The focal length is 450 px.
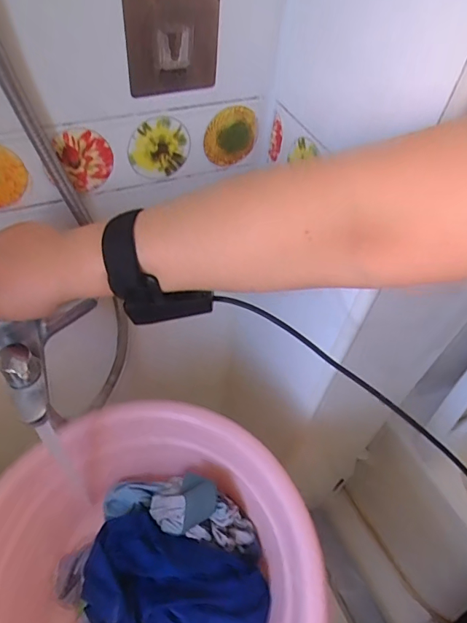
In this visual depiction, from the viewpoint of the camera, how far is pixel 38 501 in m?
0.500

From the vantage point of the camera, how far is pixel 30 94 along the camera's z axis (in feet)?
1.086

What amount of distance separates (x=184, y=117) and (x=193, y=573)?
1.418 feet

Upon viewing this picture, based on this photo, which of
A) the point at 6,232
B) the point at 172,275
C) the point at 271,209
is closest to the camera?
the point at 271,209

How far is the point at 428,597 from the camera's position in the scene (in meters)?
1.044

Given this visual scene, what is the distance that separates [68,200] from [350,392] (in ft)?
2.071

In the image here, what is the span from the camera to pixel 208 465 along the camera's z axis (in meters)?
0.527

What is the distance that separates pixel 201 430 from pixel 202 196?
300mm

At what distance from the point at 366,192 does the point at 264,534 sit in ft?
1.324

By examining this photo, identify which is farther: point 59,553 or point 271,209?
point 59,553

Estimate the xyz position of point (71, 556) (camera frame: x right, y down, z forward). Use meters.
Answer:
(-0.184, 0.279, 0.504)

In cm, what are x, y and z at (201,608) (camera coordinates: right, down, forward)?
(-3.1, 28.8, 43.1)

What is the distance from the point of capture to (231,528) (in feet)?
1.615

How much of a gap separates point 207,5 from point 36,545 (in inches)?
21.64

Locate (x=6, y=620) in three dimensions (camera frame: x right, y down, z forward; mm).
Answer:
(-225, 307, 437)

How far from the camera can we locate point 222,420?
488 mm

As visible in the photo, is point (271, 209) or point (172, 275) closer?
point (271, 209)

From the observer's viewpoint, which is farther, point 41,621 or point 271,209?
point 41,621

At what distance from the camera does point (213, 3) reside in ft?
1.112

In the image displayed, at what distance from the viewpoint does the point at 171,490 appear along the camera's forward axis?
1.598ft

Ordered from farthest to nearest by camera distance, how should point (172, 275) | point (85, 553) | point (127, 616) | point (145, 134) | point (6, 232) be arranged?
point (85, 553) > point (127, 616) > point (145, 134) > point (6, 232) > point (172, 275)

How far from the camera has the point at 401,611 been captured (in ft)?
3.440

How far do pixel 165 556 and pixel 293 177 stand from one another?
393mm
